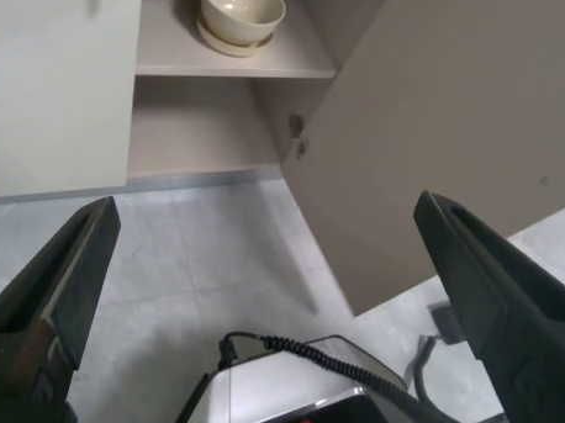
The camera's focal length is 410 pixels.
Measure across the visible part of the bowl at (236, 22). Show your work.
Real size ≈ 12.9 cm
Opposite edges: (205, 22), (279, 22)
Apparent size = 279 - 205 = 74 px
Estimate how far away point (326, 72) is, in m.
0.751
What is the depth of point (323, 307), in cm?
99.0
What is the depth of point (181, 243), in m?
0.959
